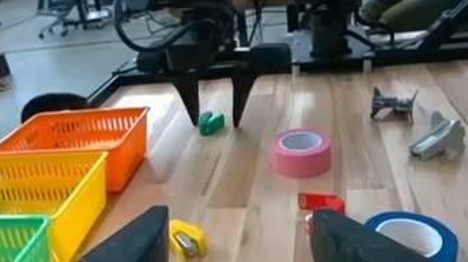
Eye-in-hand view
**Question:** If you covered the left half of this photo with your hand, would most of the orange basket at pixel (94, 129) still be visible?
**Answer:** No.

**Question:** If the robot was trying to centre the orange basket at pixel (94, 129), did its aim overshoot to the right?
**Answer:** Yes.

